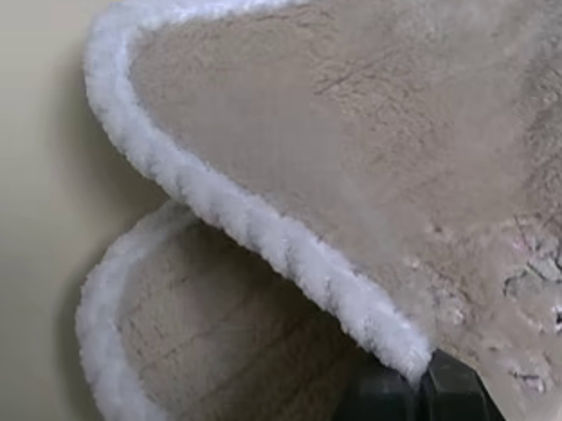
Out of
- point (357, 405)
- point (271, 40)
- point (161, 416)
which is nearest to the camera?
point (357, 405)

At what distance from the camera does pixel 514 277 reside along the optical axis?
0.538 ft

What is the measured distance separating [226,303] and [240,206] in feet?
0.078

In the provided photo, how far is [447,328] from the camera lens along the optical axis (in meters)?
0.152

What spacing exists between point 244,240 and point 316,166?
4.0 centimetres

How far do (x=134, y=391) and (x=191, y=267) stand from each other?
2.8 cm

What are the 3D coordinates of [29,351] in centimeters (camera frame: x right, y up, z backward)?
(-5.7, -3.3, -16.4)

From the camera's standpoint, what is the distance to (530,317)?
16.1cm

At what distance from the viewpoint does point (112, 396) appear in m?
0.136

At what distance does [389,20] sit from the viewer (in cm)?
19.2

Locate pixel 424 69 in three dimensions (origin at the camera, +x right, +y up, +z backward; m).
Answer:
(0.037, 0.036, -0.187)

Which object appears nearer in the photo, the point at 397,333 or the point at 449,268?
the point at 397,333

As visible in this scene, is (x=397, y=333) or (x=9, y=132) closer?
(x=397, y=333)

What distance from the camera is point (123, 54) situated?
172 millimetres

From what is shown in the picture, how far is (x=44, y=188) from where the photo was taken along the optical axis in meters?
0.179

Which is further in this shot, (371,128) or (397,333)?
(371,128)

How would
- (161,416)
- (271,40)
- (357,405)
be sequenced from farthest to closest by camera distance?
1. (271,40)
2. (161,416)
3. (357,405)

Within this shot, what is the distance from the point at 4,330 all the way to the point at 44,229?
2.6 cm

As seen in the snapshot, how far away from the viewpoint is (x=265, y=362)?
5.54 inches

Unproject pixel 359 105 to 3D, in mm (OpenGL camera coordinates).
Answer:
(19, 25, -178)

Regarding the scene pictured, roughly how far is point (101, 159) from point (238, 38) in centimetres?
4.6

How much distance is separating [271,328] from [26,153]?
3.16 inches

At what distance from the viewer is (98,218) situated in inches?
7.07
